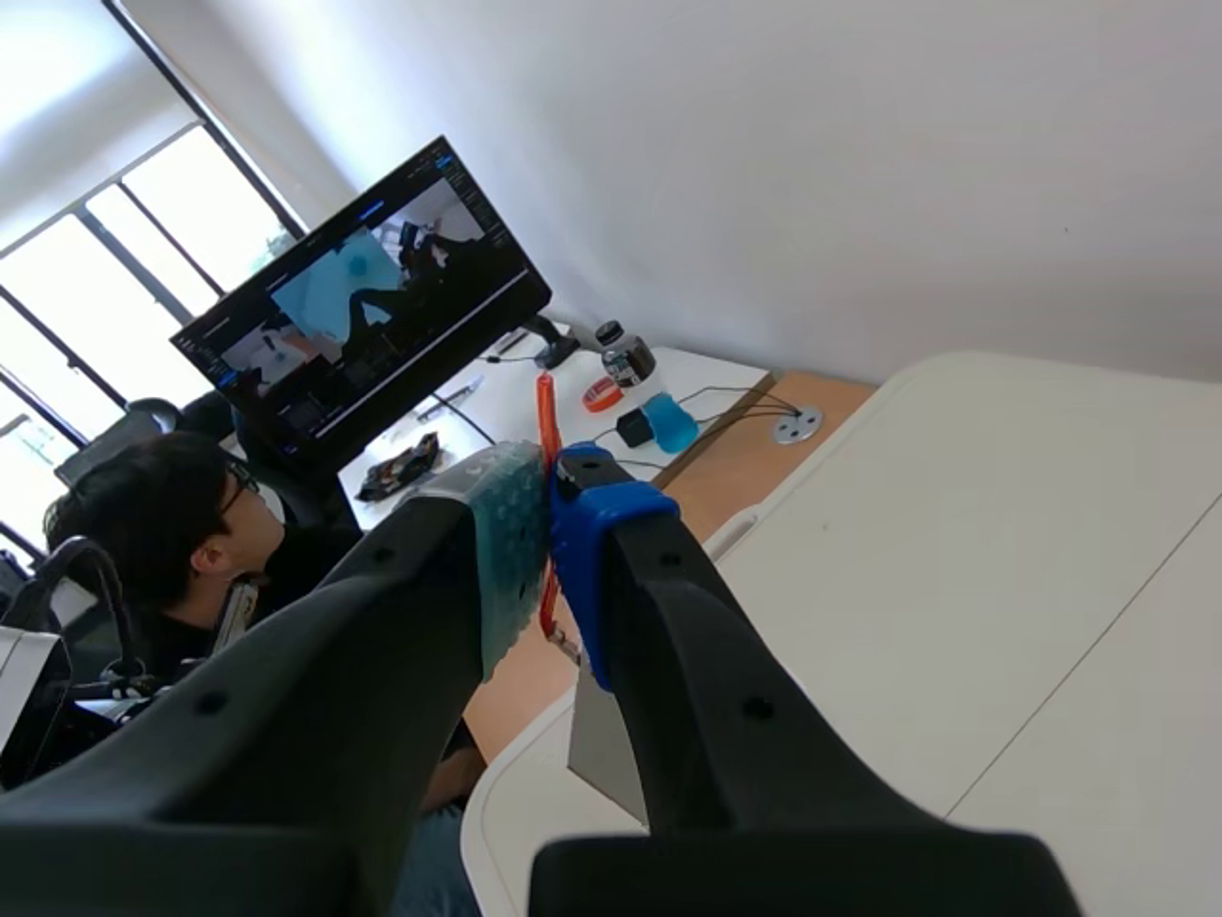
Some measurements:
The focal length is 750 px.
- I need the width of the monitor. Tell me briefly.
- Probably around 0.36m.
- Okay, and how long is the monitor? Tell me briefly.
- around 0.61m
